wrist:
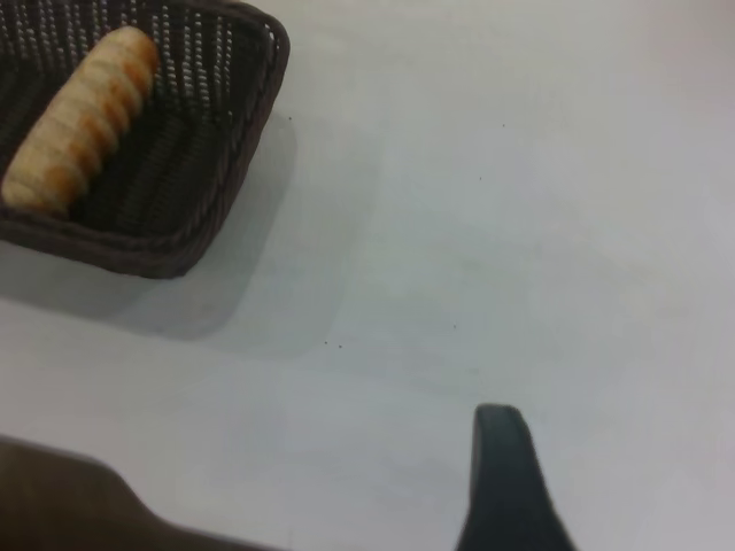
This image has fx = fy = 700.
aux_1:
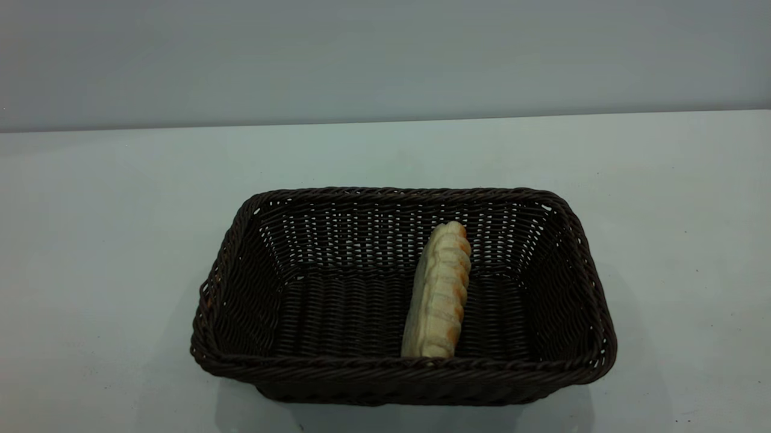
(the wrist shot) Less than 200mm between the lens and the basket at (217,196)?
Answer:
No.
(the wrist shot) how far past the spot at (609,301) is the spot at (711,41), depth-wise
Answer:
133mm.
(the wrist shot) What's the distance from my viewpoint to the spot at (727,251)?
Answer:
520mm.
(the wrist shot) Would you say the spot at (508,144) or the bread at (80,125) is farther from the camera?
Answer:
The spot at (508,144).
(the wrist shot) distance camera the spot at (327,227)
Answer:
502mm.
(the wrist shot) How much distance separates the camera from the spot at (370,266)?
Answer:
490mm.
